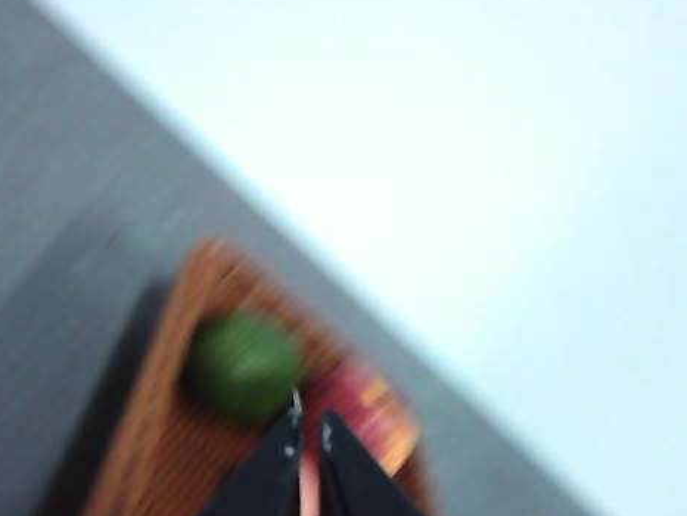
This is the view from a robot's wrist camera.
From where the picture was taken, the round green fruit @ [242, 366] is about 34.7 cm away.
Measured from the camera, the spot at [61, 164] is 42.9 cm away.
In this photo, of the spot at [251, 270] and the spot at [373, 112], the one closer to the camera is the spot at [251, 270].
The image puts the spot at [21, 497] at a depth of 24.4 cm.
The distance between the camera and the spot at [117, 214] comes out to 43.7 cm.
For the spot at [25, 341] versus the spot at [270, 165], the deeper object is the spot at [270, 165].
